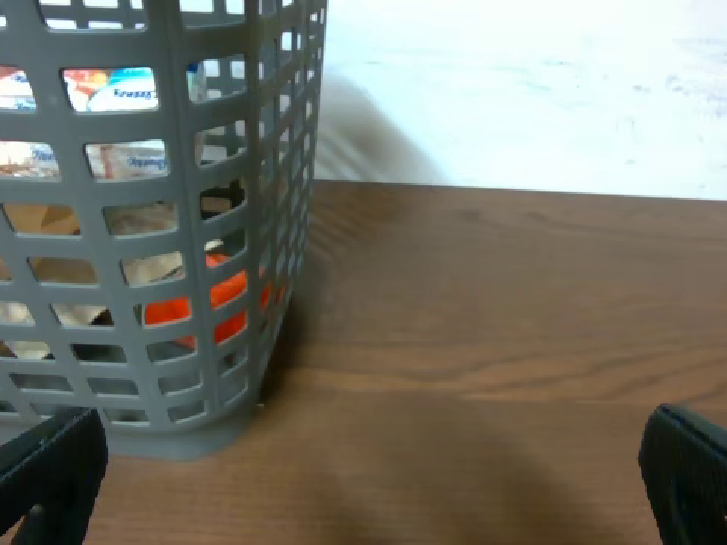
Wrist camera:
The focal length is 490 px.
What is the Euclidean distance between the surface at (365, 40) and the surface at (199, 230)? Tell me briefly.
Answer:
Roughly 0.426m.
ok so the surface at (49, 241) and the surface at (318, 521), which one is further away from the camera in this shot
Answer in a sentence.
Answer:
The surface at (318, 521) is the farther one.
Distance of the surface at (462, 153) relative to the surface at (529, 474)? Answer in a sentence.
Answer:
It's about 0.413m.
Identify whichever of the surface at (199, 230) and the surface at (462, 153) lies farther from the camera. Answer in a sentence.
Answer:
The surface at (462, 153) is further away.
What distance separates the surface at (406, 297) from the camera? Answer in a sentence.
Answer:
It's about 0.421m away.
